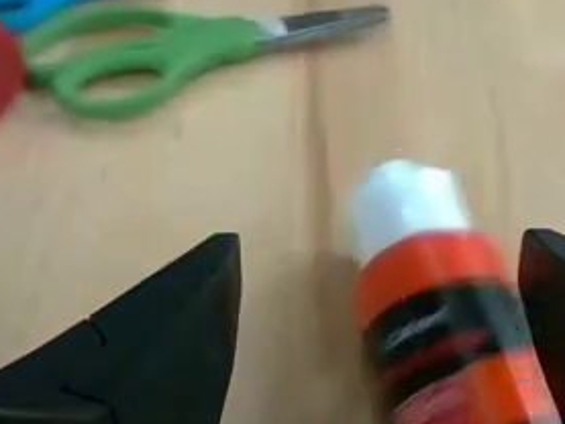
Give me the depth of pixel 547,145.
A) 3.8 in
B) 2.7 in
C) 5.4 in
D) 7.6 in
D)
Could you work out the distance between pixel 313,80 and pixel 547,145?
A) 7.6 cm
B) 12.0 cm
A)
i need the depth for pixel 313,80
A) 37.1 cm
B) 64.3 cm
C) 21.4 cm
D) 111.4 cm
C)
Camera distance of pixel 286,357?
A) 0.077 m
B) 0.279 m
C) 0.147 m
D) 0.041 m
C)
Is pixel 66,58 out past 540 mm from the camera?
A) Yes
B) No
B)
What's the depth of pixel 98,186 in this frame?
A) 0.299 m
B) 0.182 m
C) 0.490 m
B)
